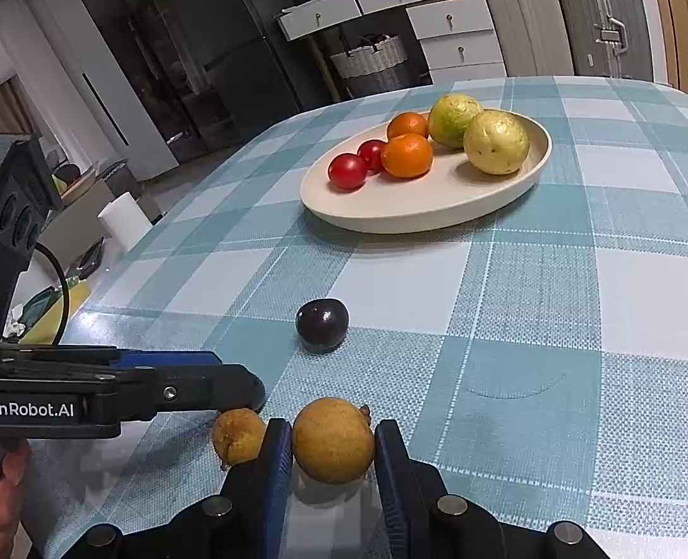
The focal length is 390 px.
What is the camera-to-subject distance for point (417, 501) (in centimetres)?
7.2

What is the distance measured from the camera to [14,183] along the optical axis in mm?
97

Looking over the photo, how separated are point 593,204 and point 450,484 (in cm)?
20.5

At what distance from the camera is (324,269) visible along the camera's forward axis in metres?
0.260

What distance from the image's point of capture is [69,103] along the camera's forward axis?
2.593 m

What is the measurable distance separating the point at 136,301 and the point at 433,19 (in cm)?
173.9

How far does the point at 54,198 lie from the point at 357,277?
176 millimetres

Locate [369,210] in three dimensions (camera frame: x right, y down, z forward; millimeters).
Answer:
(19, -53, 293)

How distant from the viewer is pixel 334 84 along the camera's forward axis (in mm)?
1981

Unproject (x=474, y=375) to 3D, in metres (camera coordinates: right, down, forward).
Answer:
(0.058, 0.041, 0.160)

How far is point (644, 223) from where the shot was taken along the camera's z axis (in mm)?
191

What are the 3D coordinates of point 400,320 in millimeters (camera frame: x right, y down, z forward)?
(30, 21, 201)

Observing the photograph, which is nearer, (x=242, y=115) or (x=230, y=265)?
(x=230, y=265)

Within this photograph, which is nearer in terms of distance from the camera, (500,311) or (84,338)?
(500,311)

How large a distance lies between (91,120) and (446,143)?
3706 millimetres

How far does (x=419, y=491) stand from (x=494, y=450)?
71 millimetres

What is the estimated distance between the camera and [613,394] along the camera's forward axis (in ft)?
0.415

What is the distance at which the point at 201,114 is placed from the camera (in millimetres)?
2489

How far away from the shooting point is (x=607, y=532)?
0.288ft

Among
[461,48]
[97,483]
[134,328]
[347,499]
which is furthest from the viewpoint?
[461,48]

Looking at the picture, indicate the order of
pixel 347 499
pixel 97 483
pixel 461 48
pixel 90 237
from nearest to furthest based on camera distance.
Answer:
pixel 347 499 → pixel 97 483 → pixel 90 237 → pixel 461 48

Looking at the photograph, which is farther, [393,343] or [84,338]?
[84,338]

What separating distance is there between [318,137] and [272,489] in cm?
51.4
